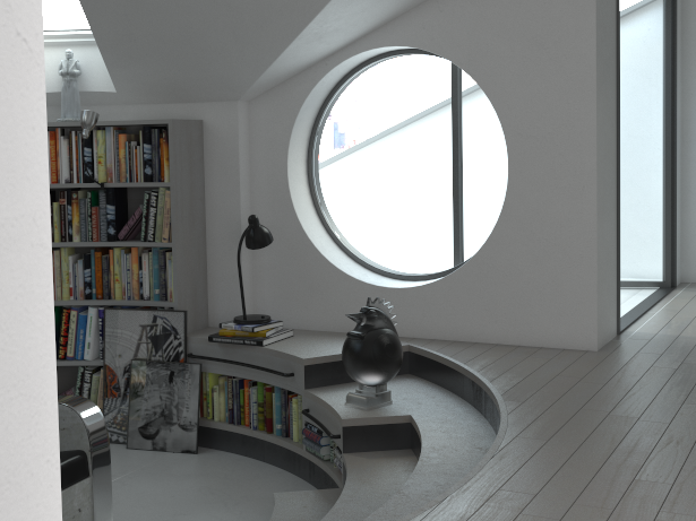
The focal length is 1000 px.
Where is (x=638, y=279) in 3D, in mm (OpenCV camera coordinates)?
(8438, 551, 29142)

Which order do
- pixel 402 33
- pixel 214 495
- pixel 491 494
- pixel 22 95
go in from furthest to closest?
pixel 402 33, pixel 214 495, pixel 491 494, pixel 22 95

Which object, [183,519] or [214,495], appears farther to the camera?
[214,495]

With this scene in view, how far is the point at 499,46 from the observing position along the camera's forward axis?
5.68 metres

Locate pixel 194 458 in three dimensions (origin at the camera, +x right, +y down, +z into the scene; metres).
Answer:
(-0.93, 1.19, 6.12)

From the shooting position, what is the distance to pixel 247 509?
5250mm

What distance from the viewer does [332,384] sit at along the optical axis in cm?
569

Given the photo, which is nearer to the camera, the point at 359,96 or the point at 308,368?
the point at 308,368

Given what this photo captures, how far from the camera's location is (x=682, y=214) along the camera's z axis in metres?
8.23

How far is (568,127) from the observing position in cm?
556

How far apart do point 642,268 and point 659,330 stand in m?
23.9

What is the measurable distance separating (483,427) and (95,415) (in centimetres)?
187

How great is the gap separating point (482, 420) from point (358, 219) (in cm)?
2194

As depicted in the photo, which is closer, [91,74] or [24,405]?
[24,405]

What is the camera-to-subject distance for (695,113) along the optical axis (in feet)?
26.6

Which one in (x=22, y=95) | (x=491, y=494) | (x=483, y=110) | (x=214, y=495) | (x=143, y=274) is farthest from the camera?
(x=483, y=110)

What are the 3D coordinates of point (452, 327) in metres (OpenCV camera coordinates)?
(0.62, 0.40, 6.01)

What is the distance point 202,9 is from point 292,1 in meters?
0.58

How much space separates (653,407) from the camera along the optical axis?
4426mm

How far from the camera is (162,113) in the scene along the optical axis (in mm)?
6598

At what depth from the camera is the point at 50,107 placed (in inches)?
263

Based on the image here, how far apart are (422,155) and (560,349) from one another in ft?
68.6

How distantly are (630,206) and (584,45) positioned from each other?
81.2 feet
